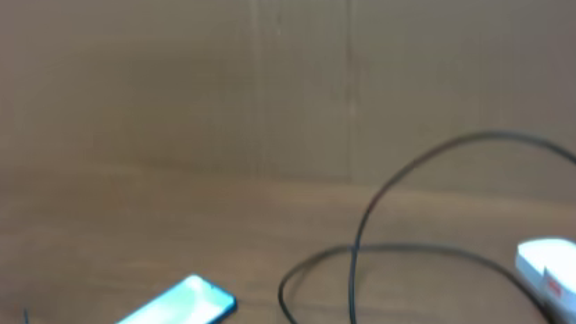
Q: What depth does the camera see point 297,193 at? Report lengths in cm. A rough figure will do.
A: 66 centimeters
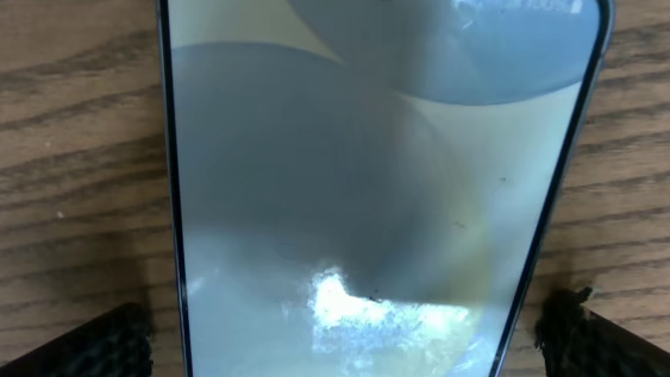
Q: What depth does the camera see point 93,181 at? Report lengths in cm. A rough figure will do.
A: 9 centimeters
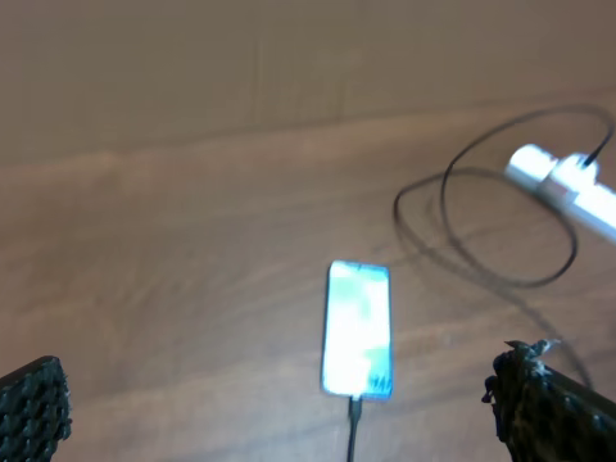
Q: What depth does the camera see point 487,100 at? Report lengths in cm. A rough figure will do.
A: 79 centimeters
